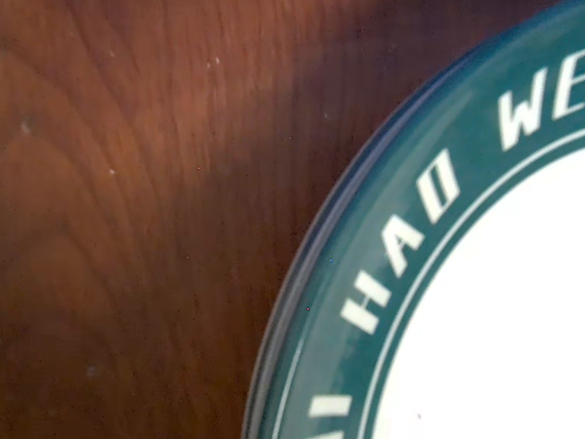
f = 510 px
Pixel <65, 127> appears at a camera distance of 10.7 cm.
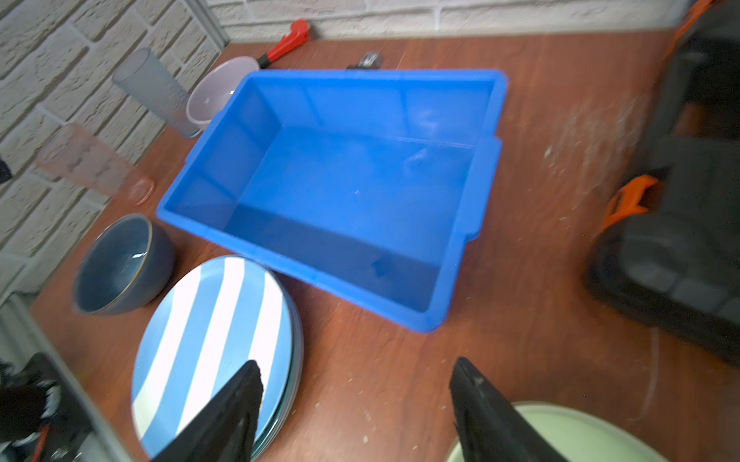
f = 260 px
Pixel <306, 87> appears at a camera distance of 36.3 cm.
